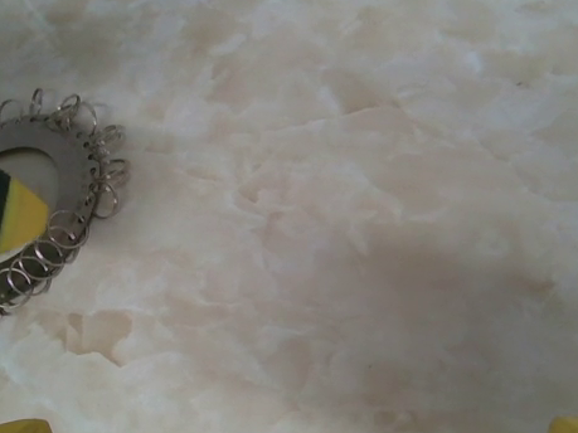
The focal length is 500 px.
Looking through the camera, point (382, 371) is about 21.6 centimetres away.
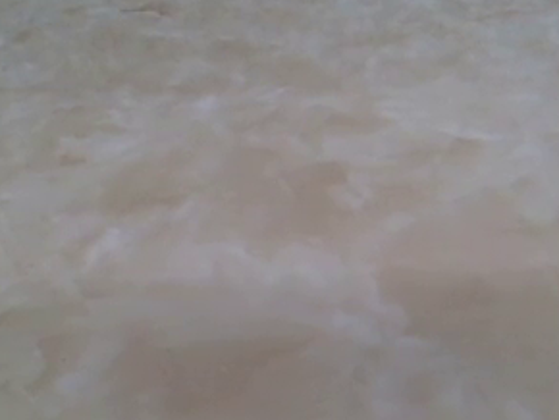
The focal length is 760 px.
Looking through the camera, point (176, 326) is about 21.6 centimetres away.
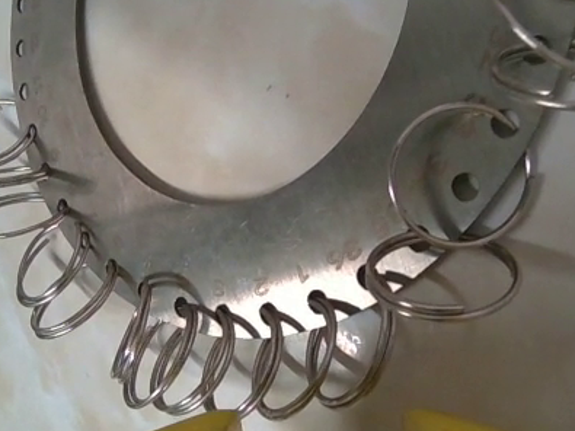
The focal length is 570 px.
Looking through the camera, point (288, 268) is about 11.0 centimetres away.
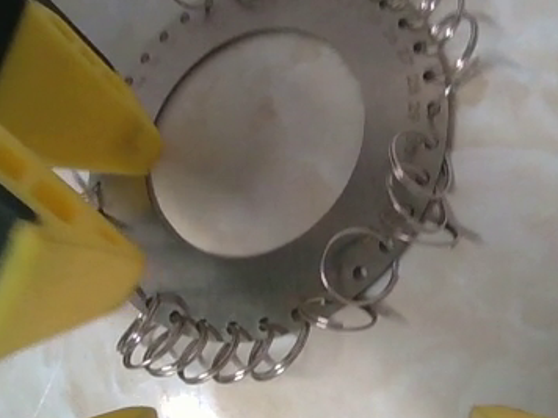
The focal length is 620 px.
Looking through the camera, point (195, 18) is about 24.6 centimetres away.
